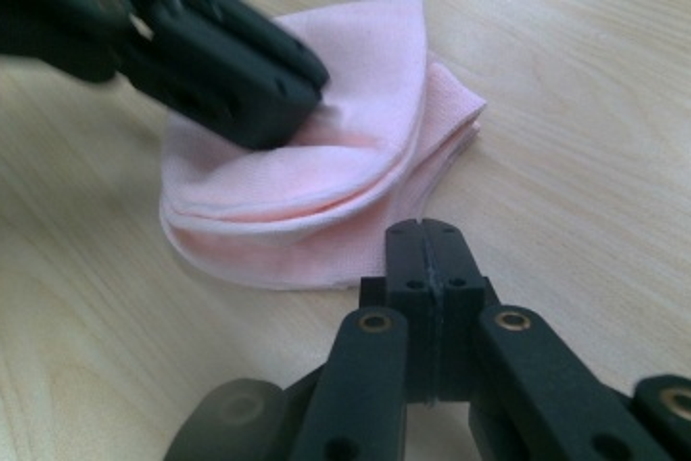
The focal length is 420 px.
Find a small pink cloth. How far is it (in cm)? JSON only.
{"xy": [277, 216], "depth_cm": 8.8}
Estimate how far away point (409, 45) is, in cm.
10.2
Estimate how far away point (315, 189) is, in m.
0.088
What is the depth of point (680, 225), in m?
0.118
